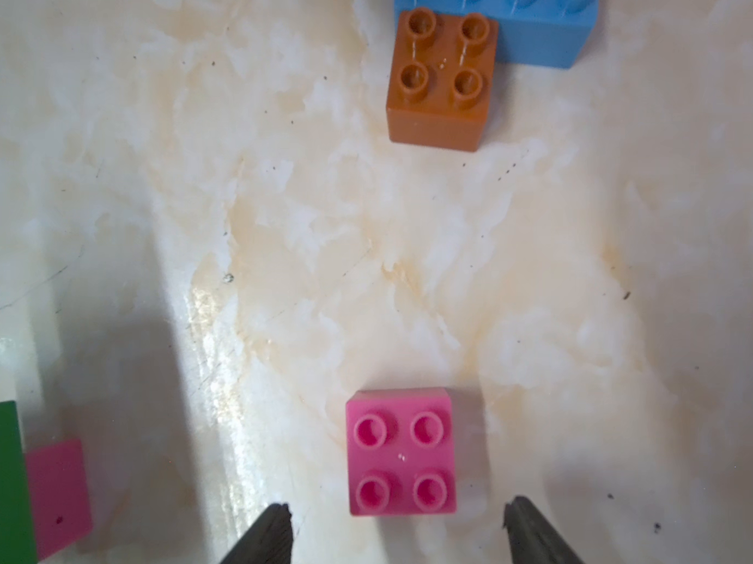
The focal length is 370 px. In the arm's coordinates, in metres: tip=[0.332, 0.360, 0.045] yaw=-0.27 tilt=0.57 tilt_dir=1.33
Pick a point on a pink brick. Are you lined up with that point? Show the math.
Pink brick: pixel (401, 453)
Spot straight below the gripper: (403, 506)
Gap right in the image ≈ -0.001 m
Gap up in the image ≈ 0.014 m
Image right, in the arm's axes = (cos(yaw), sin(yaw)) = (cos(-0.27), sin(-0.27)) = (0.964, -0.267)
Image up, in the arm's axes = (-sin(yaw), cos(yaw)) = (0.267, 0.964)
Move = gap right × image right + gap up × image up = -0.001 × (0.964, -0.267) + 0.014 × (0.267, 0.964) = (0.003, 0.014) m
Target = tip + move = (0.332, 0.360) + (0.003, 0.014) = (0.335, 0.374) m
Distance to move = √(0.003² + 0.014²) = 0.014 m
Lined up (within 0.02 m)? 0.014 < 0.02, so yes
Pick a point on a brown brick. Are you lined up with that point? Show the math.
Brown brick: pixel (443, 80)
Spot straight below the gripper: (403, 506)
Gap right in the image ≈ 0.012 m
Gap up in the image ≈ 0.123 m
Image right, in the arm's axes = (cos(yaw), sin(yaw)) = (cos(-0.27), sin(-0.27)) = (0.964, -0.267)
Image up, in the arm's axes = (-sin(yaw), cos(yaw)) = (0.267, 0.964)
Move = gap right × image right + gap up × image up = 0.012 × (0.964, -0.267) + 0.123 × (0.267, 0.964) = (0.044, 0.115) m
Target = tip + move = (0.332, 0.360) + (0.044, 0.115) = (0.376, 0.475) m
Distance to move = √(0.044² + 0.115²) = 0.123 m
Lined up (within 0.02 m)? 0.123 ≥ 0.02, so no
